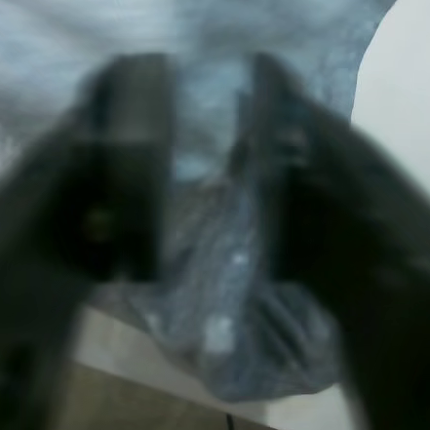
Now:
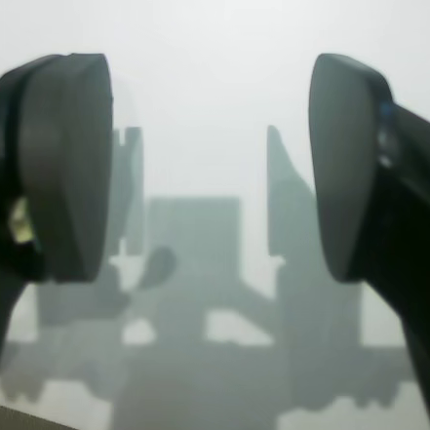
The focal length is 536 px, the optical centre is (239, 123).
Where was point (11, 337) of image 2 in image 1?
hidden
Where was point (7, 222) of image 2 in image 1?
on the gripper
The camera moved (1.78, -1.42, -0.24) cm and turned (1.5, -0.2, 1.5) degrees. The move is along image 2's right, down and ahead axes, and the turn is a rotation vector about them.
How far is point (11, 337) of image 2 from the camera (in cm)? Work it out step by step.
Match in image 1: hidden, so can't triangulate
Depth: about 19.8 cm
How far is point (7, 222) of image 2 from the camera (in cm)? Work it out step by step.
Match in image 1: it moves with the camera, so can't triangulate
Depth: about 8.3 cm
